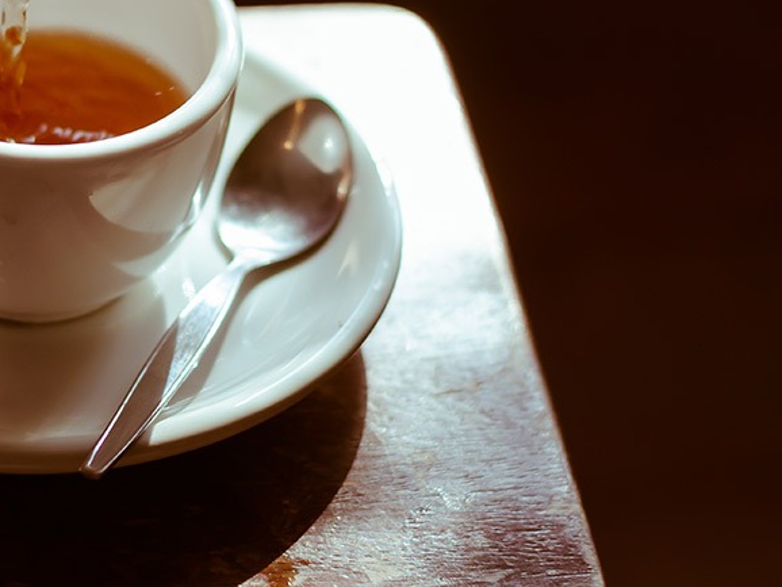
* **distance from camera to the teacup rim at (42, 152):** 392 millimetres.
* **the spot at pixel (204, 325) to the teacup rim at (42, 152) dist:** 58 millimetres.
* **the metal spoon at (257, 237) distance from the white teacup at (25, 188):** 76 millimetres.
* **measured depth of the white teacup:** 393 millimetres.
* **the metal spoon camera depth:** 450 millimetres.
